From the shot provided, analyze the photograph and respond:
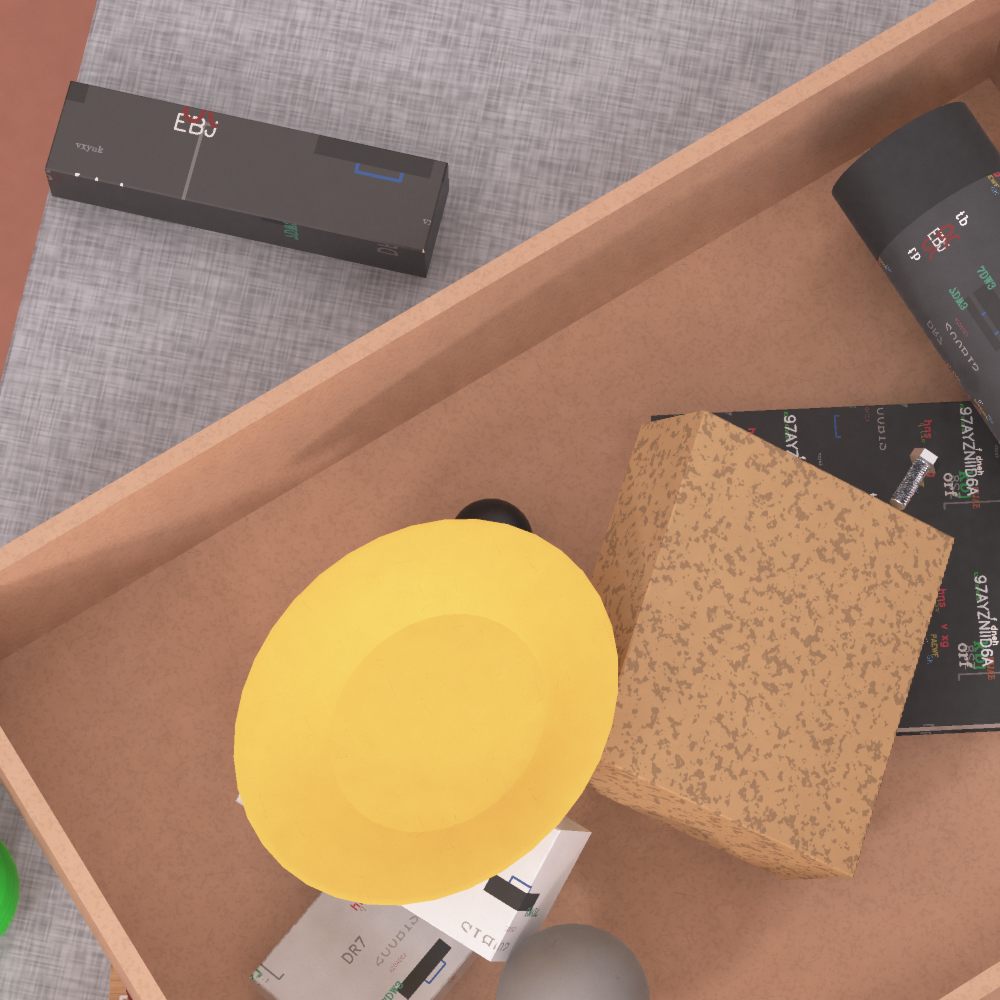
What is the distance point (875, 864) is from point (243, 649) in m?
0.31

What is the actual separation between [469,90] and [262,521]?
0.802 feet

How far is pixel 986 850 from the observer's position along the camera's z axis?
192.2 centimetres

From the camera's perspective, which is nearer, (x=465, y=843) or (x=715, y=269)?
(x=465, y=843)

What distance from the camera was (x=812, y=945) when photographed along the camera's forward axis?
1908 mm

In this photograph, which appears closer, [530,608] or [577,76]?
[530,608]

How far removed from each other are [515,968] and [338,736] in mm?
131

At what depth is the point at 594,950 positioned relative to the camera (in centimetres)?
181.5

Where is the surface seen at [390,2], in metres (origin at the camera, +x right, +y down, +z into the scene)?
(-0.054, -0.247, 2.059)

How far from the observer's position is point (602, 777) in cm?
182.9

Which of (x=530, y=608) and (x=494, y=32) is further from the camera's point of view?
(x=494, y=32)

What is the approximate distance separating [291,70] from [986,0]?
349 mm

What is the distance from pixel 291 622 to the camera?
73.65 inches

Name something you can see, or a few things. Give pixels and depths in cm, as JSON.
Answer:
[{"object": "plate", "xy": [426, 712], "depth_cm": 183.7}]

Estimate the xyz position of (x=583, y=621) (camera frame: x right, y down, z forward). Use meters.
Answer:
(0.036, 0.053, 1.811)

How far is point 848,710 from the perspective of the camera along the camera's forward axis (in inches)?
73.42

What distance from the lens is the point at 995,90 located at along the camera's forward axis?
2040mm

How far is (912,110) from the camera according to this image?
6.620 ft
